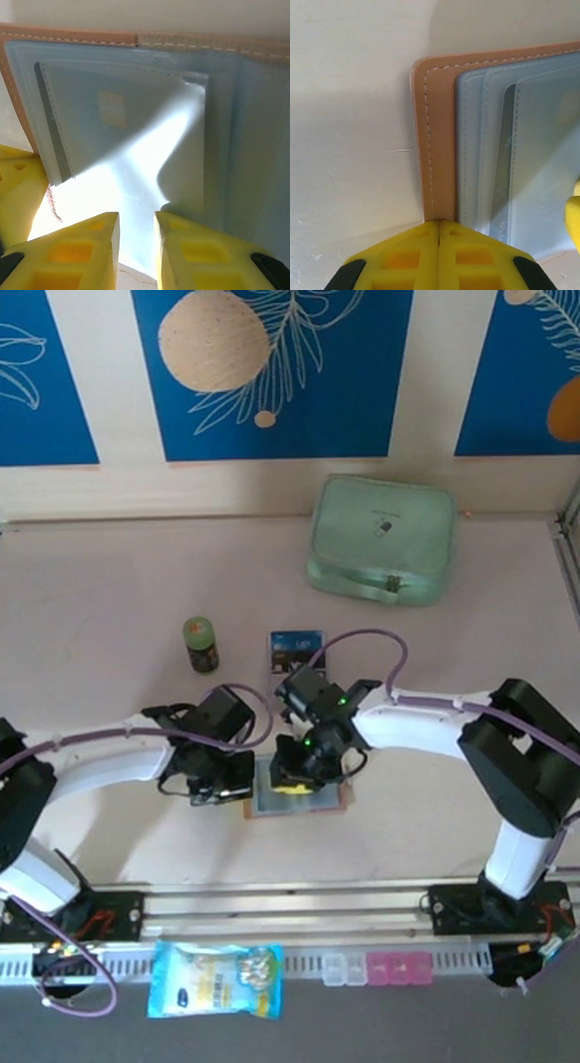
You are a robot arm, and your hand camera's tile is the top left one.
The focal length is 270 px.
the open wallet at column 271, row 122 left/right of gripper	Right.
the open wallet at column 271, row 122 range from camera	57 millimetres.
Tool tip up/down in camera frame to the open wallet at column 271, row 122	Up.
